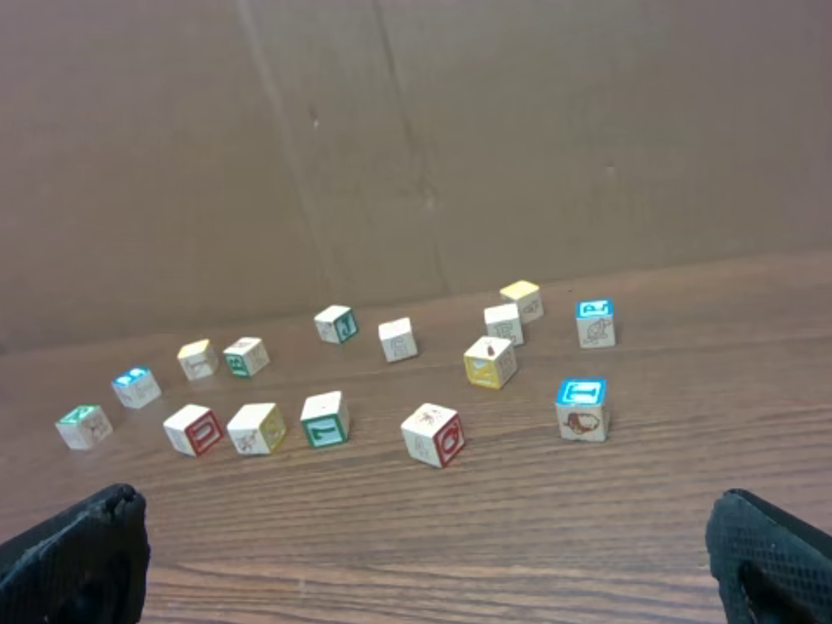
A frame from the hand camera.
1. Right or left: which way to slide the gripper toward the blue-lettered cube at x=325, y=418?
left
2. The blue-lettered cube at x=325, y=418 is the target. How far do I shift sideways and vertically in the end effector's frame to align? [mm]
91 left, 185 down
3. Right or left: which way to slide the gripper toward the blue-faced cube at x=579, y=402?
right
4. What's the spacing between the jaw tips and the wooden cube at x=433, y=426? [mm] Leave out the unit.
297
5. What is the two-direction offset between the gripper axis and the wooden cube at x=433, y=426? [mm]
7 left, 163 down
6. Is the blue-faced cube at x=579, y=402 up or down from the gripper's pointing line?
down
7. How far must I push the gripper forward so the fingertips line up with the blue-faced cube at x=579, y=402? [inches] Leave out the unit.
9.6
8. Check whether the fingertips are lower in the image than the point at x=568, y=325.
yes
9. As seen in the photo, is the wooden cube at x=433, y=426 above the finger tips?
yes
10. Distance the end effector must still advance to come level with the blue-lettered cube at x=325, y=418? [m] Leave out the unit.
0.289
